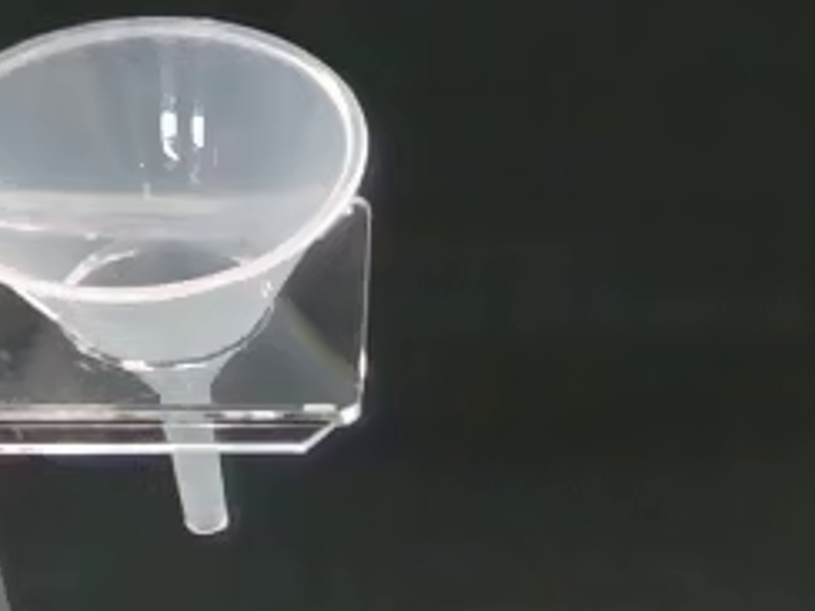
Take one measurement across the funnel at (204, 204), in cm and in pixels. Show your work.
True size ≈ 7.6 cm
Edges: (64, 327), (343, 84)
Size in the image = √((343 − 64)² + (327 − 84)²) = 370 px
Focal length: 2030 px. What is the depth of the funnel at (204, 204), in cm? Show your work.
Depth = focal length × true size ÷ size in the image = 2030 × 7.6 ÷ 370 = 41.7 cm
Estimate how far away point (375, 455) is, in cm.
66.3
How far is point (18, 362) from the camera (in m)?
0.420
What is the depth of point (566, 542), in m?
0.639
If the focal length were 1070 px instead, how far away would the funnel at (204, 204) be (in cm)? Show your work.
Depth = focal length × true size ÷ size in the image = 1070 × 7.6 ÷ 370 = 22.0 cm
